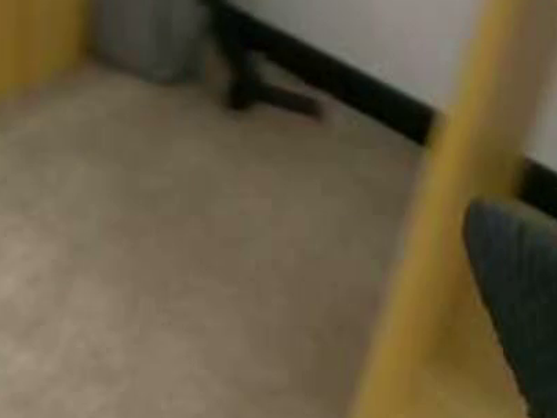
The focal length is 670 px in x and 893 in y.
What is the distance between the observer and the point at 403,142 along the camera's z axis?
3.656 feet

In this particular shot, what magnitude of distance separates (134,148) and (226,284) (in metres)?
0.253

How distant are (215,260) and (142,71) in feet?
1.158

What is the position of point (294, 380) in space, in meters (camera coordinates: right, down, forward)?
(0.013, 0.136, 0.722)

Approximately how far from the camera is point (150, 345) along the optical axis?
0.707 metres

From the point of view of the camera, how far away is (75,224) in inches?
32.15

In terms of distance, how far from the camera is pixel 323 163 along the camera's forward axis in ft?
3.388

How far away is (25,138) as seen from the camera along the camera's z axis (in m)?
0.918

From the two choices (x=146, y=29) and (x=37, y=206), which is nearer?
(x=37, y=206)

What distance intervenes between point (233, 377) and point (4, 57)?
1.791 feet

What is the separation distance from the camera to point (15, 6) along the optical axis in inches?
37.66

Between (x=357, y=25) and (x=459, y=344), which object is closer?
(x=459, y=344)

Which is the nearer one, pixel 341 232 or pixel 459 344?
pixel 459 344

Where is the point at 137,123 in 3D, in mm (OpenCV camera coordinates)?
(-218, -99, 1007)

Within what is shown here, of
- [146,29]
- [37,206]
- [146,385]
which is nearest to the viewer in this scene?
[146,385]

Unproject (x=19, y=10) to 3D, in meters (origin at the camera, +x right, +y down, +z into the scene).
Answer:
(-0.392, -0.229, 0.967)

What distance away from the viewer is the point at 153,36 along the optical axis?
1054 mm

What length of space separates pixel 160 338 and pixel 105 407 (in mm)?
99

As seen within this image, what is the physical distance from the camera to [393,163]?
3.509 feet

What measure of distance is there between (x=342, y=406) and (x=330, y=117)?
496mm

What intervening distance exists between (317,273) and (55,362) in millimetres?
339

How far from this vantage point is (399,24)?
108.7cm

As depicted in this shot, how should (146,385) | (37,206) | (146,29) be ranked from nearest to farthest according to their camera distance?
(146,385) → (37,206) → (146,29)
